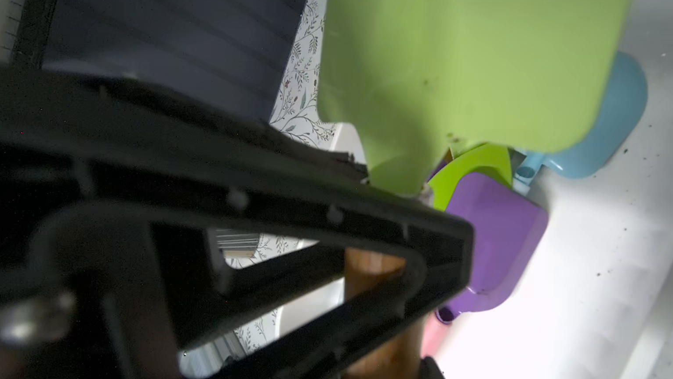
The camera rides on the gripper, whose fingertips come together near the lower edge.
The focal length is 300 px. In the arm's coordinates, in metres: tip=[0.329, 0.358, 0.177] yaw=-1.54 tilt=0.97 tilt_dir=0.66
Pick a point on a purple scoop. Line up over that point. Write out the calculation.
Purple scoop: pixel (509, 222)
Going straight down, the gripper lands at: (525, 330)
Error right in the image: about 0.006 m (measured parallel to the ground, though from here the point appears left of the landing spot)
Error up in the image: about 0.067 m
Image right, in the arm's axes = (cos(yaw), sin(yaw)) = (cos(-1.54), sin(-1.54)) = (0.031, -1.000)
Image up, in the arm's axes = (-sin(yaw), cos(yaw)) = (1.000, 0.031)
Move = error right * image right + error up * image up = 0.006 * (0.031, -1.000) + 0.067 * (1.000, 0.031) = (0.067, -0.004) m
Target = tip + move = (0.329, 0.358) + (0.067, -0.004) = (0.396, 0.354) m
Distance to move = sqrt(0.067^2 + (-0.004)^2) = 0.067 m
Already lined up (within 0.02 m)? 0.067 >= 0.02, so no
